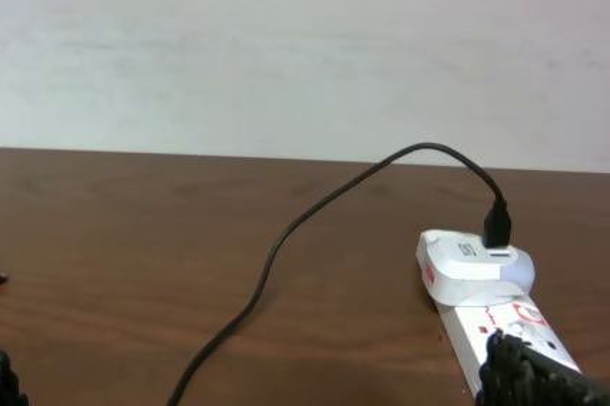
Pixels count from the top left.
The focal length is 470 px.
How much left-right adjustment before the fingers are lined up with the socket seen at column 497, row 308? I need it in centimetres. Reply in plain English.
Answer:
Measured left/right from the fingertips, the socket seen at column 497, row 308 sits 17.8 centimetres to the right.
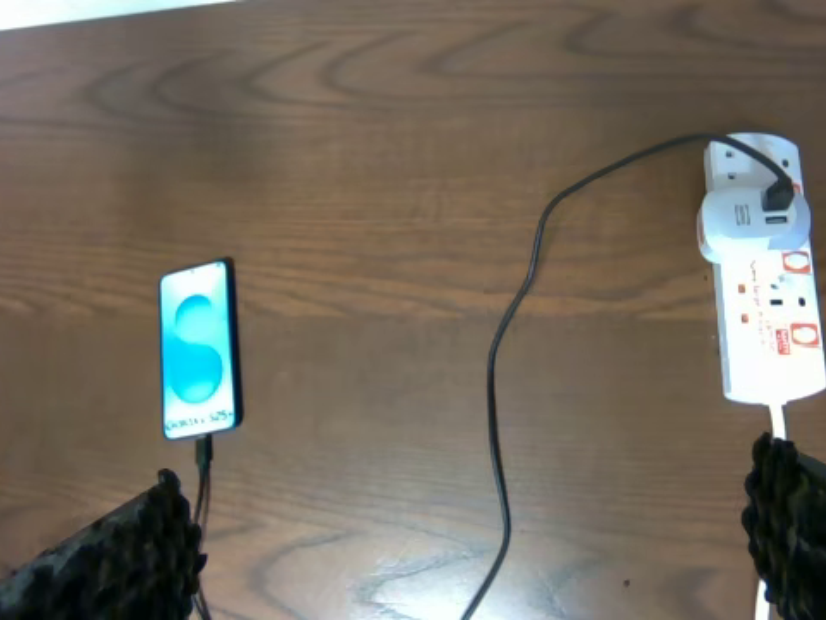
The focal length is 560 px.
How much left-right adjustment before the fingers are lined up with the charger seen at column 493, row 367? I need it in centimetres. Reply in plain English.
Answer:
Measured left/right from the fingertips, the charger seen at column 493, row 367 sits 3.2 centimetres to the right.
